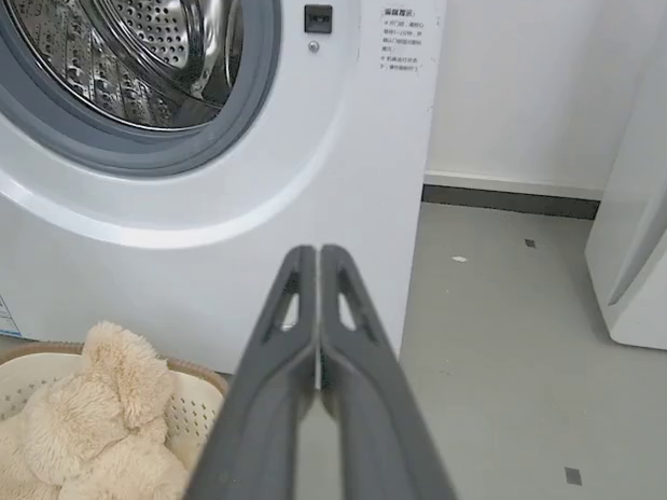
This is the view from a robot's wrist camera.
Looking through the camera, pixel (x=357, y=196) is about 19.3in away.
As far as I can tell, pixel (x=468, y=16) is 33.3in from the camera.
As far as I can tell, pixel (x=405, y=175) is 18.5in from the camera.
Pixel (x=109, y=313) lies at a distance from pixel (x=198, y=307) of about 5.1in.
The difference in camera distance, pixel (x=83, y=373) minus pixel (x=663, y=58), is -5.0in.
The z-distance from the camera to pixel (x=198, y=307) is 24.6in.
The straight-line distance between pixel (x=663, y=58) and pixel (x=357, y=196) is 18.2in.
